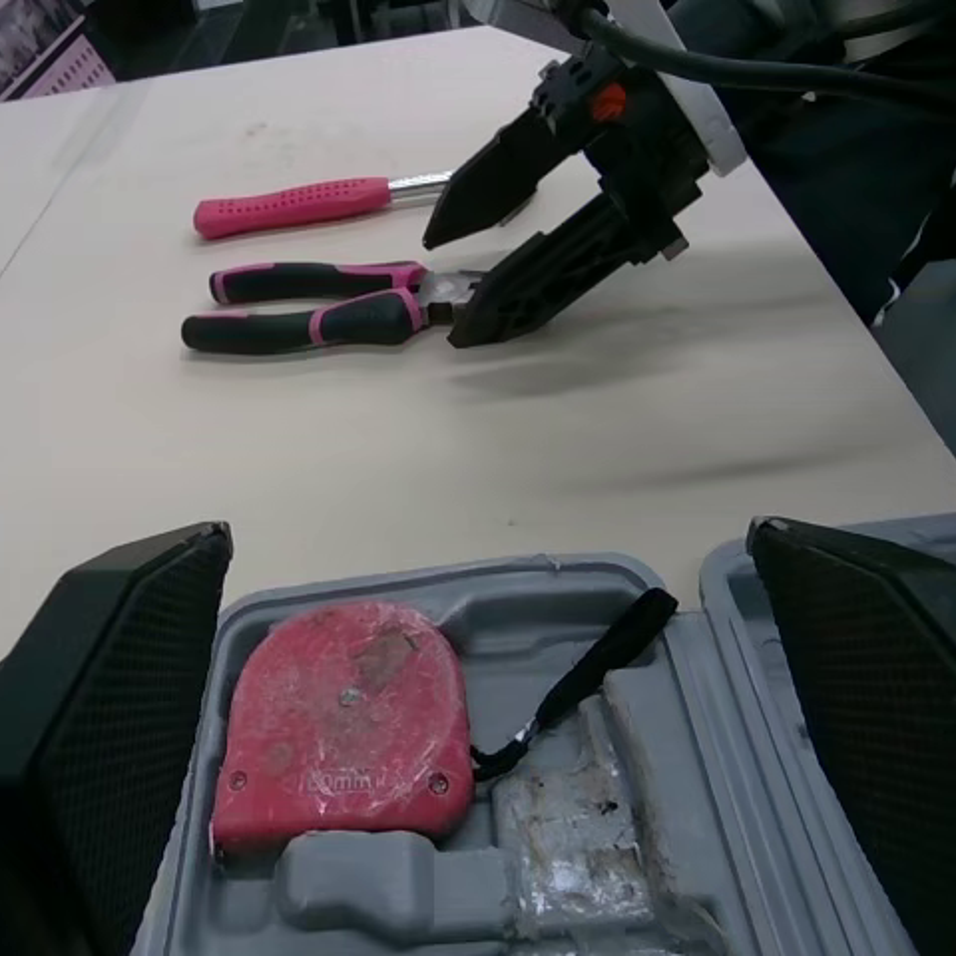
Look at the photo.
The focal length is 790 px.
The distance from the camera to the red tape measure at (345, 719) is 19 cm.
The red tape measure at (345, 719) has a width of 6 cm.
